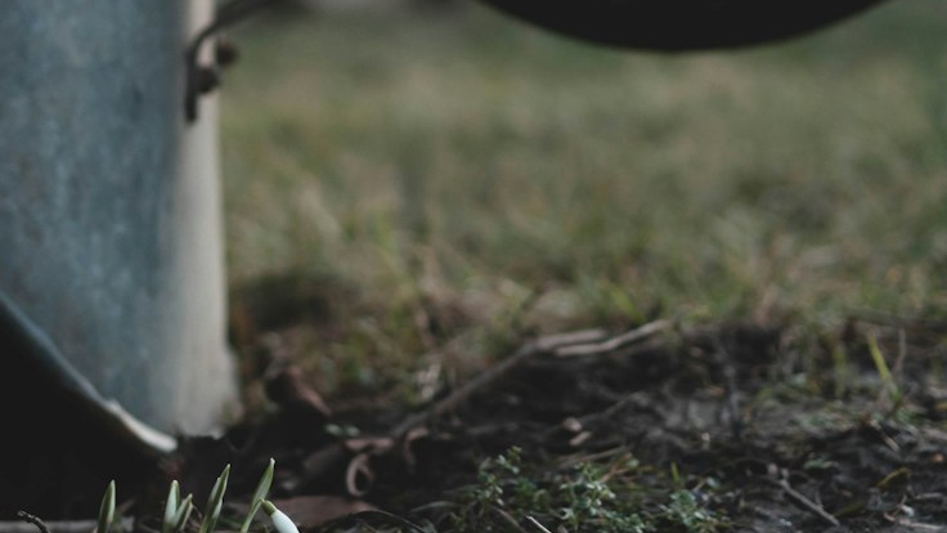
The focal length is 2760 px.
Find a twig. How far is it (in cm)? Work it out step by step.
Position in the image: (521, 357)
Edges: (394, 428), (668, 319)
Size in pixels = √((668 - 394)² + (428 - 319)²) = 295 px
True size ≈ 13.3 cm
Depth = focal length · true size / size in pixels = 2760 · 13.3 / 295 = 124.4 cm
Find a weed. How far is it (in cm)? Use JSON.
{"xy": [587, 520], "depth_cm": 104.4}
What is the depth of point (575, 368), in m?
1.232
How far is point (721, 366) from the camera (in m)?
1.229
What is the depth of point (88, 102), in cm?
108.3
